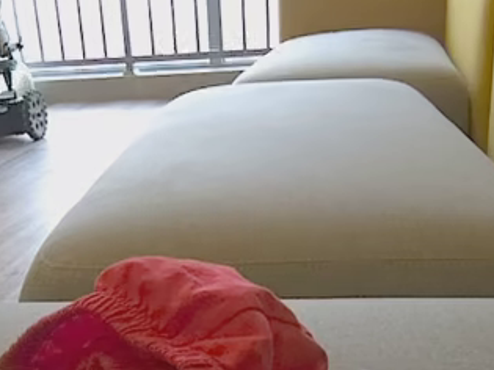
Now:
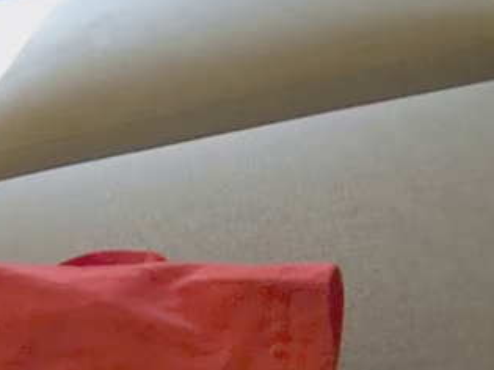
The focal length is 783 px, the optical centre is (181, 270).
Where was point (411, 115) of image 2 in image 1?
[460, 322]
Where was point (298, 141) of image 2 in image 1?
[357, 326]
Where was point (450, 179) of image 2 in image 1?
out of view
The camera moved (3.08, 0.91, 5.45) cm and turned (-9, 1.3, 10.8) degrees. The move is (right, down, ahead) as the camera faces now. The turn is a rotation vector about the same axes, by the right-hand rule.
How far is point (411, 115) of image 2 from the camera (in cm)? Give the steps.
Match in image 1: (460, 322)
Lens distortion: small
Corrected for the turn = (460, 322) rotated by (9, -1.3, -10.8) degrees = (435, 148)
Parallax in y = 148 − 115 = 33 px
Pixels from centre = 148 − 270 = -122 px
Depth = (focal length × move down − pixels from centre × move ahead) / parallax = (783 × 0.91 − (-122) × 5.45) / 33 = (712.53 − (-664.9)) / 33 = 1377.43 / 33 = 41.7 cm
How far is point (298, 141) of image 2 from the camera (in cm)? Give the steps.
Match in image 1: (357, 326)
Lens distortion: small
Corrected for the turn = (357, 326) rotated by (9, -1.3, -10.8) degrees = (335, 171)
Parallax in x = 335 − 298 = 37 px
Pixels from centre = 335 − 181 = 154 px
Depth = (focal length × move right − pixels from centre × move ahead) / parallax = (783 × 3.08 − 154 × 5.45) / 37 = (2411.64 − 839.3) / 37 = 1572.34 / 37 = 42.5 cm
